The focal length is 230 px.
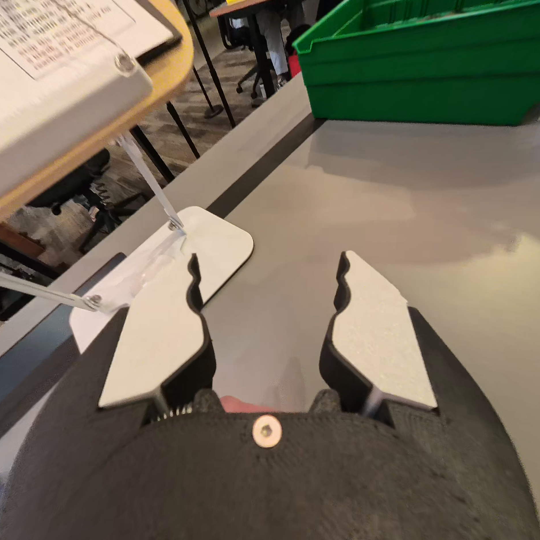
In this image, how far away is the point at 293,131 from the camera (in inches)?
15.63

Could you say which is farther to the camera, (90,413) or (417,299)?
(417,299)

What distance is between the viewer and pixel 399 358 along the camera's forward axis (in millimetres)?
68

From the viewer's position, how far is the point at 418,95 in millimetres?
283

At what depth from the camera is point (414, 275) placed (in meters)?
0.20

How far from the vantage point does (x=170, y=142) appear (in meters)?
2.56

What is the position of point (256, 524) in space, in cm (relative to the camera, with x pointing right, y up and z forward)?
(-0.2, -4.2, 3.8)

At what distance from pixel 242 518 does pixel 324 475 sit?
0.02 metres

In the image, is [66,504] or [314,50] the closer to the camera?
[66,504]

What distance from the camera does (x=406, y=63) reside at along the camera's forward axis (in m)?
0.26

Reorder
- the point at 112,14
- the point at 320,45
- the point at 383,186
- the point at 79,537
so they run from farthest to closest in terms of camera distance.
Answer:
the point at 320,45 > the point at 383,186 > the point at 112,14 > the point at 79,537

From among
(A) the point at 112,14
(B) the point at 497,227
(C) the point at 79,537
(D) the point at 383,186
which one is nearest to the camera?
(C) the point at 79,537

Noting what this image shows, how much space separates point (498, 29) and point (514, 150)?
0.11 meters

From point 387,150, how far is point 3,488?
53.0 centimetres

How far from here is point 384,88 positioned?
29.8cm

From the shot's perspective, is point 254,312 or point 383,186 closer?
point 254,312

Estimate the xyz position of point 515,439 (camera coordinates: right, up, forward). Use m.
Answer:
(0.140, -0.097, 0.132)

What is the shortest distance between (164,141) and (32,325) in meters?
2.91

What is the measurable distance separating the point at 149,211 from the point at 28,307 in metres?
0.23

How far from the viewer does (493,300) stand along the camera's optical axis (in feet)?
0.57

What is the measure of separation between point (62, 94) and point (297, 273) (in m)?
0.21

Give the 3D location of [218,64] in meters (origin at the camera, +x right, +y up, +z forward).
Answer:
(-0.849, 3.366, 3.813)

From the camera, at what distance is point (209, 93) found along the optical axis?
10.252ft
